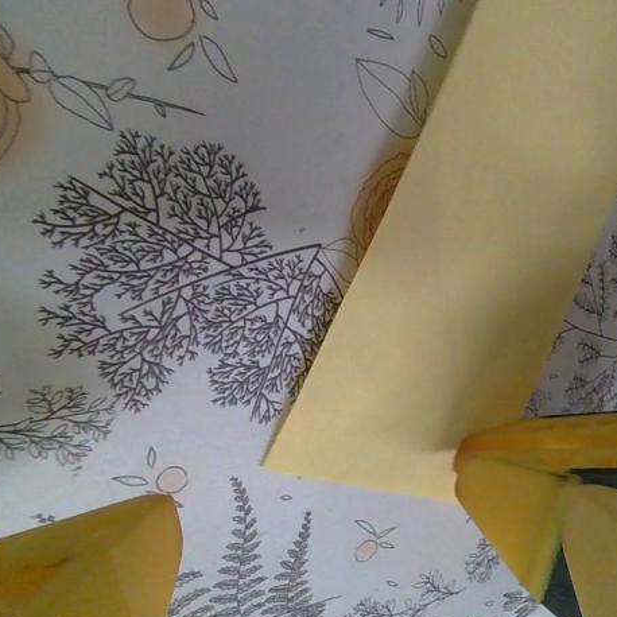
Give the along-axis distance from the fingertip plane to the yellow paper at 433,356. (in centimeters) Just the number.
7.5
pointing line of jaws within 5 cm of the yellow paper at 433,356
Yep
